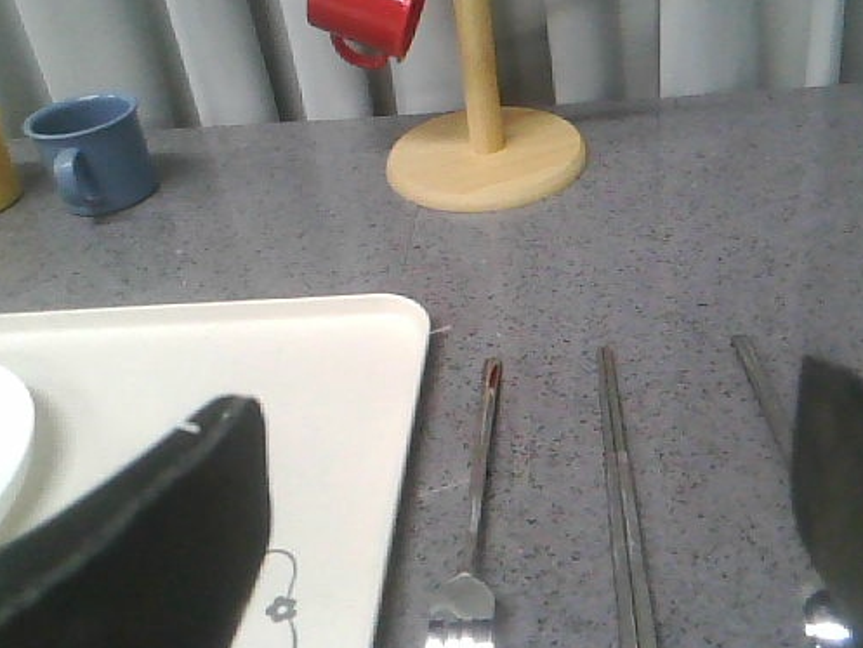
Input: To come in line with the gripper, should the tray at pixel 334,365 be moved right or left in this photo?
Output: right
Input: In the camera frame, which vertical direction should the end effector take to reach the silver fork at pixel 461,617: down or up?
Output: down
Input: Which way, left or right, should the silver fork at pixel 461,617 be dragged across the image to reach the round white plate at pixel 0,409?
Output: left
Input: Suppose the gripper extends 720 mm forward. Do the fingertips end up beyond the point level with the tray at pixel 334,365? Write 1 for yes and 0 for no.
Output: 1
